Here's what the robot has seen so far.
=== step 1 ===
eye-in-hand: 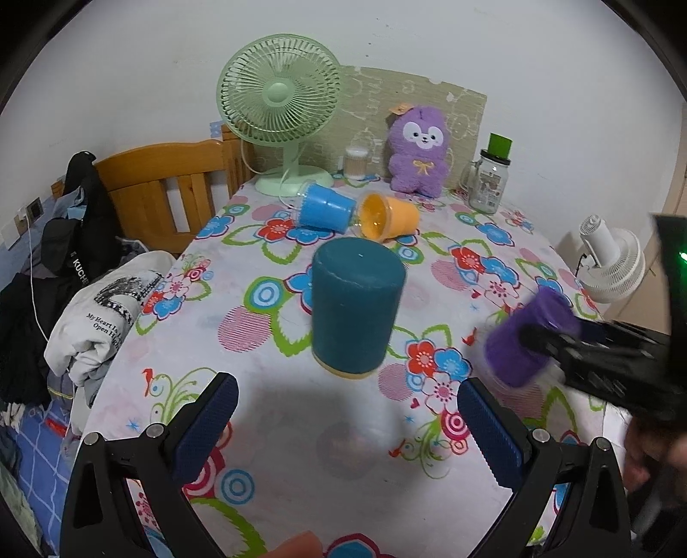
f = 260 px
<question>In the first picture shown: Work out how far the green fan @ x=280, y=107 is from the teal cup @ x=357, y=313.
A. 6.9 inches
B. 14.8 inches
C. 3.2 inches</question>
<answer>B</answer>
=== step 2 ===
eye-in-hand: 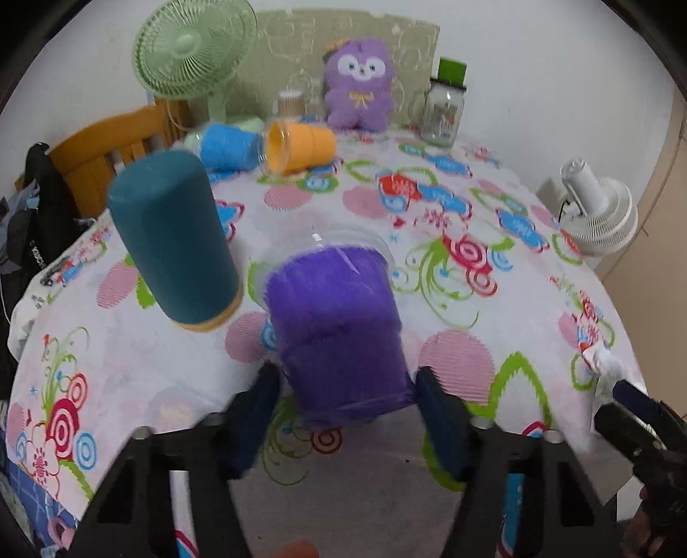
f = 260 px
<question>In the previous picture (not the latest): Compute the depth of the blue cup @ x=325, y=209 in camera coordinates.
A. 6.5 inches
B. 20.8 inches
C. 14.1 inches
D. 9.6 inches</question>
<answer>C</answer>
